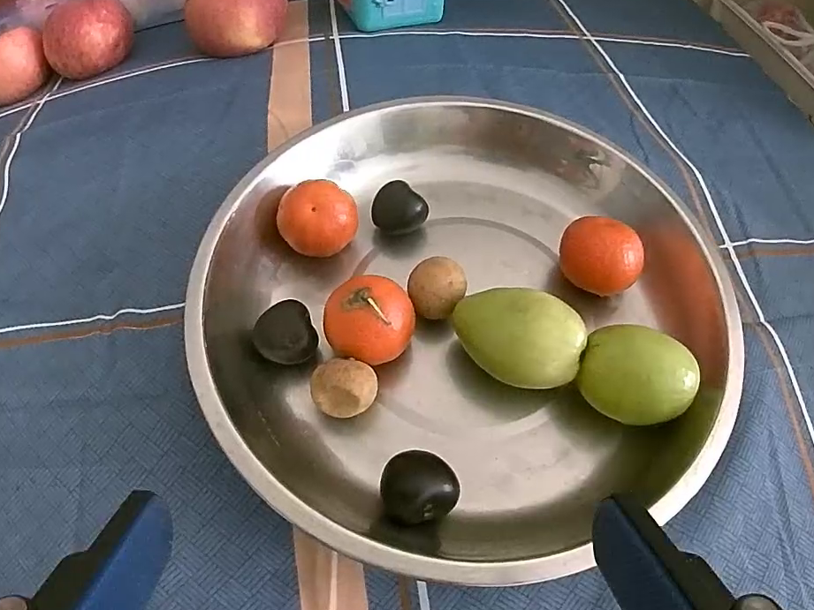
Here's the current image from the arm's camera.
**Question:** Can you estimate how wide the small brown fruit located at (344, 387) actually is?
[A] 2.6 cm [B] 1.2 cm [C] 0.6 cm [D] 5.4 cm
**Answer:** A

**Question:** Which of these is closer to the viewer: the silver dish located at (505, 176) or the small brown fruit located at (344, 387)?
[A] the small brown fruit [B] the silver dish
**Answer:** A

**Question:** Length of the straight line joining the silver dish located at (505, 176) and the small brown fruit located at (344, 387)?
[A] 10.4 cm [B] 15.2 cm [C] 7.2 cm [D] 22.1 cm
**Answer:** B

